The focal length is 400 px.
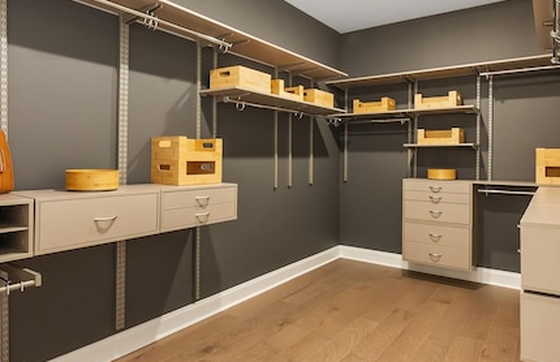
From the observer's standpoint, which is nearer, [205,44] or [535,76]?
[205,44]

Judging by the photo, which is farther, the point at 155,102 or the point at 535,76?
the point at 535,76

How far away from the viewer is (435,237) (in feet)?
12.8

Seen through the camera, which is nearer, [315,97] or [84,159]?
[84,159]

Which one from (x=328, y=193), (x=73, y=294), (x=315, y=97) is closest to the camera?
(x=73, y=294)

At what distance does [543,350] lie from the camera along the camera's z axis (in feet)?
5.04

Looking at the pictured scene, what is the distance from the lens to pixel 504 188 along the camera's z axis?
12.7 ft

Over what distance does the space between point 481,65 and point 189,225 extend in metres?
2.99

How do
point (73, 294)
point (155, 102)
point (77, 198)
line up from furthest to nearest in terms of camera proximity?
1. point (155, 102)
2. point (73, 294)
3. point (77, 198)

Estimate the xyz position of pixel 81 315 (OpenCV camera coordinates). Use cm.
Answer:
(-111, 75, 224)

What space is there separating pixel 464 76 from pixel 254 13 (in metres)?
2.19

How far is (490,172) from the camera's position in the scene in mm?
3951

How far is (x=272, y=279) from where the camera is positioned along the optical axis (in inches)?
148

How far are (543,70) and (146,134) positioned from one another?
3.49 m

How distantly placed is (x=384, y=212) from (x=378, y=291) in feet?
3.71

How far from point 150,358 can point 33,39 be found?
1.89 m

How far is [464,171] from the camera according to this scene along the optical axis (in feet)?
13.4

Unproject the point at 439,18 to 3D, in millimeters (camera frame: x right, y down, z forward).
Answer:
(1648, -1684, 4174)

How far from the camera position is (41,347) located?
2.06 metres

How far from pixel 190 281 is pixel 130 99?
4.45 feet

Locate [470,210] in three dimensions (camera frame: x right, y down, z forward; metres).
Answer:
(1.73, 0.26, 3.73)

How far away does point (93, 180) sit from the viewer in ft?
6.46

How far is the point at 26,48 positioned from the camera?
6.41 ft
